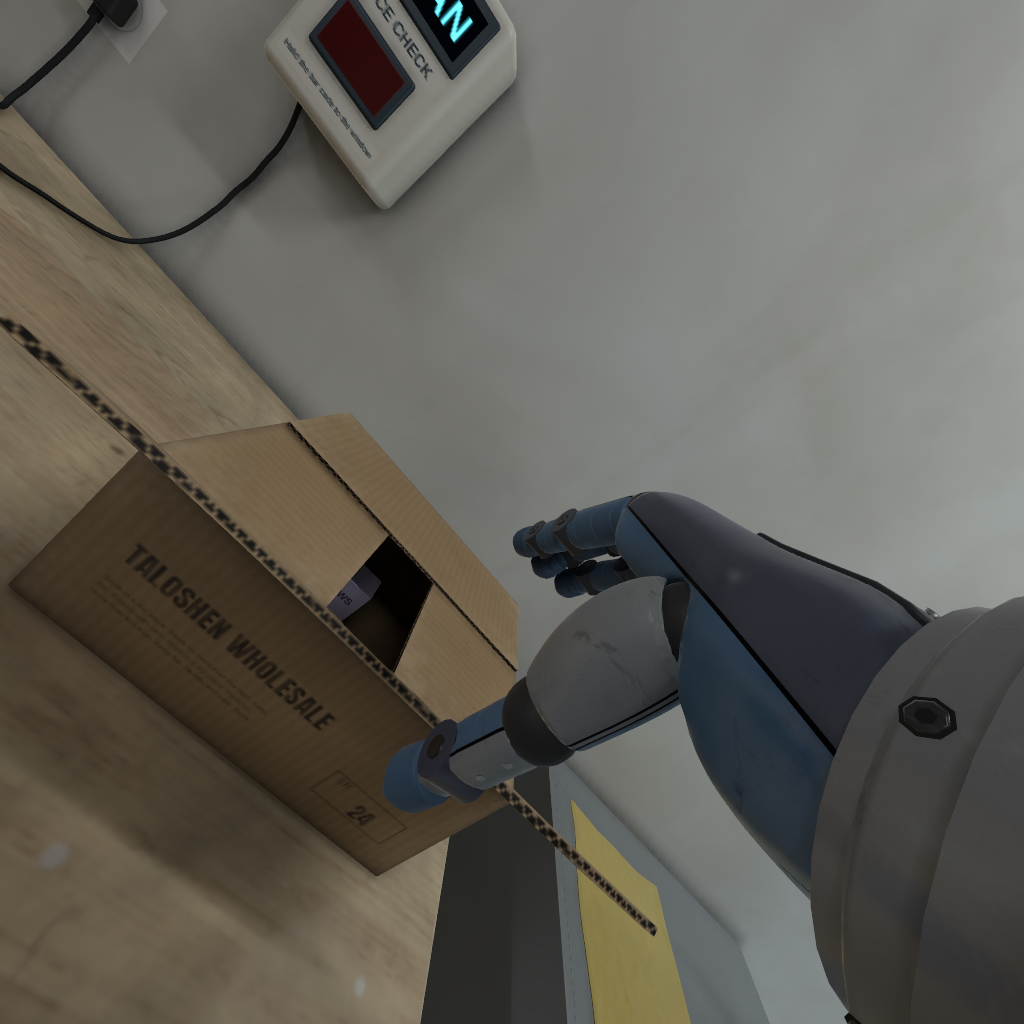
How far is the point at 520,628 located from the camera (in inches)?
28.86

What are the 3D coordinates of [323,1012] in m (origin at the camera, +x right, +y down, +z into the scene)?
(-0.109, 0.290, 0.233)

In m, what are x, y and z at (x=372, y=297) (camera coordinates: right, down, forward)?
(-0.199, -0.306, 0.571)

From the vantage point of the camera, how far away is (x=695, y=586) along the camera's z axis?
0.074 m

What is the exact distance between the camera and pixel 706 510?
9.9cm

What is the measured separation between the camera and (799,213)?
530 mm

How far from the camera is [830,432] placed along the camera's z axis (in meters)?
0.616

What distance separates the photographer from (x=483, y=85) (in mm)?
456

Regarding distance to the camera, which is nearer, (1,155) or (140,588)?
(140,588)

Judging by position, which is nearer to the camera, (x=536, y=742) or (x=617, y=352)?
(x=536, y=742)

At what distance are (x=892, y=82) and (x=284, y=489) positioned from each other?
2.717ft

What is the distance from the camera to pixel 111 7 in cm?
46.4

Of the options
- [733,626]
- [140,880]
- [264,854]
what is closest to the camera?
[733,626]

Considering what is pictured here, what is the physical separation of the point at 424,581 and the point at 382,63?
1.879ft

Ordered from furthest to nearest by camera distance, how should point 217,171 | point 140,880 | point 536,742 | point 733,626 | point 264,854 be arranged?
point 217,171 > point 264,854 > point 140,880 > point 536,742 > point 733,626

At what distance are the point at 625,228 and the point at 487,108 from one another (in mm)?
225

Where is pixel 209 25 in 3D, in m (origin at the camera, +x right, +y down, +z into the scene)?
(-0.365, -0.588, 0.484)

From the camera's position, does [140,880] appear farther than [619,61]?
No

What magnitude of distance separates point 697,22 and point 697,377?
0.402m

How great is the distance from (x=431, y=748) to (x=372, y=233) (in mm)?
649

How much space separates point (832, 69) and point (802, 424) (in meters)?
0.425

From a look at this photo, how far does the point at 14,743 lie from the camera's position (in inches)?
7.85

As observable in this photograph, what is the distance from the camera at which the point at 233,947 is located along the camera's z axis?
0.219 metres
